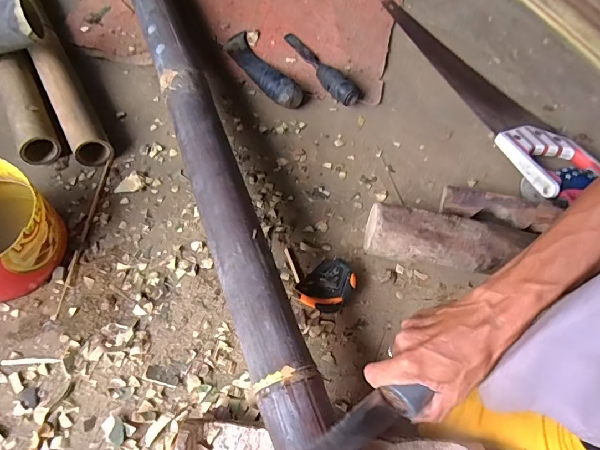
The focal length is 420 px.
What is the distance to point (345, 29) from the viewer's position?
755mm

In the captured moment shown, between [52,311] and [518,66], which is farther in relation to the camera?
[518,66]

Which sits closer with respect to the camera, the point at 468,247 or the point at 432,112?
the point at 468,247

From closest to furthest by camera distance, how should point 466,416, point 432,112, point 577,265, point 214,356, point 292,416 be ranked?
point 577,265
point 292,416
point 466,416
point 214,356
point 432,112

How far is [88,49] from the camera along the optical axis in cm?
70.5

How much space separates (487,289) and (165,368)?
360 millimetres

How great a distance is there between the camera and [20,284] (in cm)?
49.8

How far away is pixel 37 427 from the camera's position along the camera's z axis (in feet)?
1.450

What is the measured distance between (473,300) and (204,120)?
38.1 centimetres

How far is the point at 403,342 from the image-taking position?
366 millimetres

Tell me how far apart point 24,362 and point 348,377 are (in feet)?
1.231

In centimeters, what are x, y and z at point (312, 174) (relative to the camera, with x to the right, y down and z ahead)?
(1.9, -7.6, 62.3)

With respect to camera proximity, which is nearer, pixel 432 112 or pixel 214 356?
pixel 214 356

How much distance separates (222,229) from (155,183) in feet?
0.648

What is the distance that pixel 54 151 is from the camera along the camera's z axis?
59.9cm

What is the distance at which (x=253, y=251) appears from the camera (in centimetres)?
44.4

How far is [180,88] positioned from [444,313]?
1.439 ft

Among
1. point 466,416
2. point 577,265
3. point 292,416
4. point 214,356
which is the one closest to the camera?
point 577,265

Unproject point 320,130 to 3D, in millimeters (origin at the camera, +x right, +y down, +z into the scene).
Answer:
(33, -150, 661)

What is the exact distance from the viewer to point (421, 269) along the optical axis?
557mm

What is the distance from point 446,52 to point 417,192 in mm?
310

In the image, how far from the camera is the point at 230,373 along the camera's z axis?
1.594 feet

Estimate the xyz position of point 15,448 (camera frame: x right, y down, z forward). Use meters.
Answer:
(-0.297, 0.233, 0.434)
